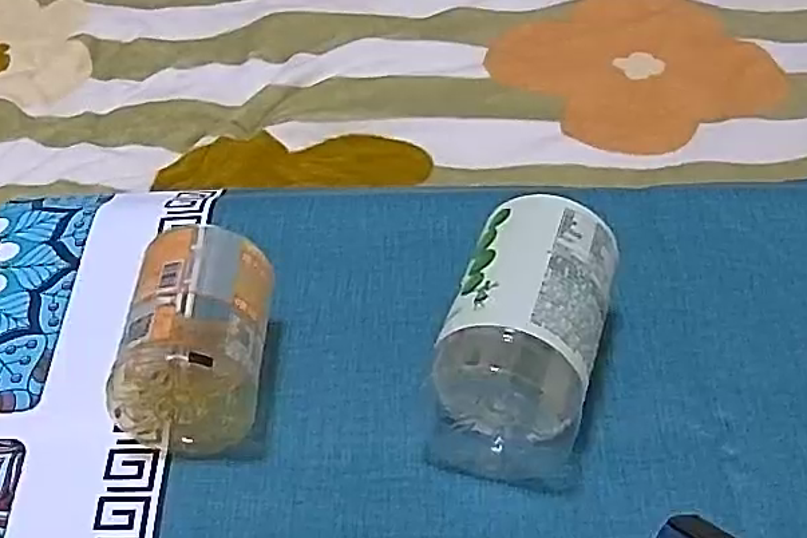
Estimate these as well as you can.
(1) Check this for me: is the yellow-orange cup at x=197, y=356 wider than 2.2 cm?
Solution: yes
(2) To end up at the yellow-orange cup at x=197, y=356, should the green-white cup at x=525, y=339 be nudged left or right?
Solution: left
